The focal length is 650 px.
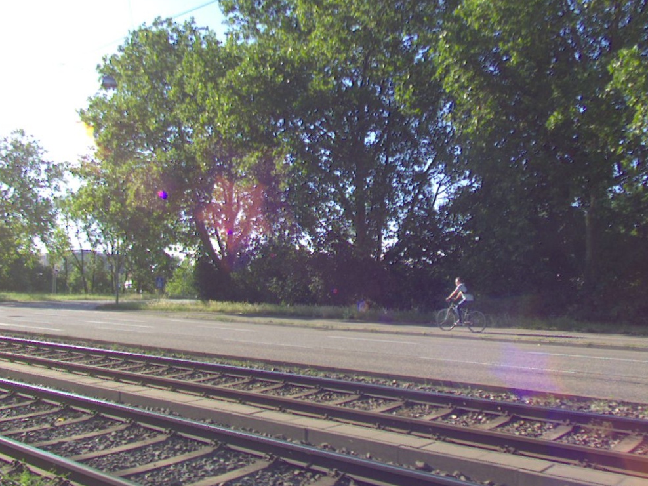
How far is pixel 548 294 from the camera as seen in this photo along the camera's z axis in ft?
84.1

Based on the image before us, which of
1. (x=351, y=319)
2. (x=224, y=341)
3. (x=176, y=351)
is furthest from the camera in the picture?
(x=351, y=319)

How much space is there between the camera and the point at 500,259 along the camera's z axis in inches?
968

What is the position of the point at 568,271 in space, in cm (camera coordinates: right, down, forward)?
(1053, 119, 2867)

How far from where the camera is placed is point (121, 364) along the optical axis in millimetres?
11834

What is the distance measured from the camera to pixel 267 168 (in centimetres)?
2922

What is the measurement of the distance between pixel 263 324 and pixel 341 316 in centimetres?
394

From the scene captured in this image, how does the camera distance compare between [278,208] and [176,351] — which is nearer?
[176,351]

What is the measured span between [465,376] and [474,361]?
273 cm

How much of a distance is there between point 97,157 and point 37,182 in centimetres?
2236

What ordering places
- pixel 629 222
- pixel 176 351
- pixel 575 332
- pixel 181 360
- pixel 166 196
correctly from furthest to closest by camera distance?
pixel 166 196
pixel 629 222
pixel 575 332
pixel 176 351
pixel 181 360

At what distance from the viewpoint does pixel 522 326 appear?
22582 millimetres

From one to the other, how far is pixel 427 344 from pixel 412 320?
20.8 feet

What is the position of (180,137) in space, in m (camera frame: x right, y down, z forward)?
(-8.74, -6.20, 39.51)

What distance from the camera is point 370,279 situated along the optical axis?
105ft

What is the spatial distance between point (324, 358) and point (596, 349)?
27.5 feet

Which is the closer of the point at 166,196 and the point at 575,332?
the point at 575,332

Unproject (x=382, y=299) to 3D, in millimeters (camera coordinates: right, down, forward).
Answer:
(2803, 2656, 31612)

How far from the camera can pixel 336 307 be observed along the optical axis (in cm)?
3349

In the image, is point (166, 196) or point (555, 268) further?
point (166, 196)

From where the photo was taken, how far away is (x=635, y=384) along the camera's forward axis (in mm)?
10225

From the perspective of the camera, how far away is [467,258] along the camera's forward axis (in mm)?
27794

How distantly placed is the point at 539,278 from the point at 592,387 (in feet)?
54.4
